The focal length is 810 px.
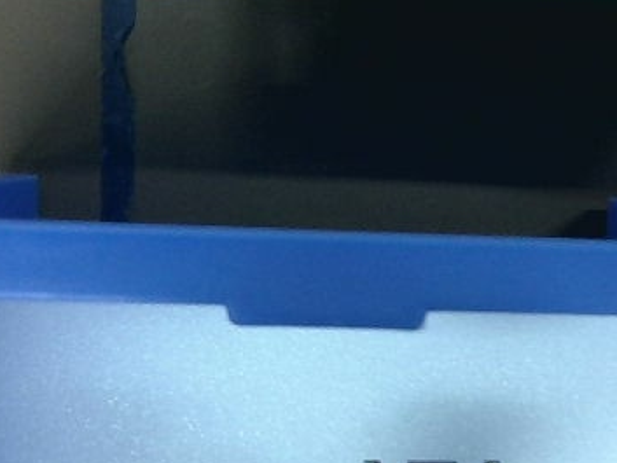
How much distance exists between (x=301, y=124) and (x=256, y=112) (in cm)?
1.4

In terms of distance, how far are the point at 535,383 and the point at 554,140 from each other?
0.253 feet

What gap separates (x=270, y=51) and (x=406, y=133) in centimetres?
4.9

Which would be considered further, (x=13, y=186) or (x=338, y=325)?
(x=13, y=186)

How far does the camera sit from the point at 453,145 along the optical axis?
0.256m

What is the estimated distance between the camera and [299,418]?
240 millimetres

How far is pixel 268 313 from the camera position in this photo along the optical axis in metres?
0.122

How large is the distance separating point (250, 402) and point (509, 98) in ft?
0.404

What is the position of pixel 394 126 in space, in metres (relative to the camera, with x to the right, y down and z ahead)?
(0.027, -0.033, 0.256)

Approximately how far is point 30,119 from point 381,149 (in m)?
0.108

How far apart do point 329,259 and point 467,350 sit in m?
0.128

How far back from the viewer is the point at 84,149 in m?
0.260

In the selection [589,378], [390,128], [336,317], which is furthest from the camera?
[390,128]

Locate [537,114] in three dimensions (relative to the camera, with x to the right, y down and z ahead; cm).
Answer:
(7.2, -3.7, 25.4)

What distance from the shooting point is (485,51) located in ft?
0.831

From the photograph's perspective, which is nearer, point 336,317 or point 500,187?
point 336,317

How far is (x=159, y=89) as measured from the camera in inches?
10.14

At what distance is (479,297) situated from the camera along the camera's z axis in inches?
4.78

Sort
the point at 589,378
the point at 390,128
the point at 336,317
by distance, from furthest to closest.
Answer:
the point at 390,128 > the point at 589,378 > the point at 336,317

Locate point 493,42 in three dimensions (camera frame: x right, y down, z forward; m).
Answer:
(0.057, -0.058, 0.253)

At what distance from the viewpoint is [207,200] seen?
0.260 m

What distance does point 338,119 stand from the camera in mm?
257

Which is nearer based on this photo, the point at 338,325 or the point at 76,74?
the point at 338,325
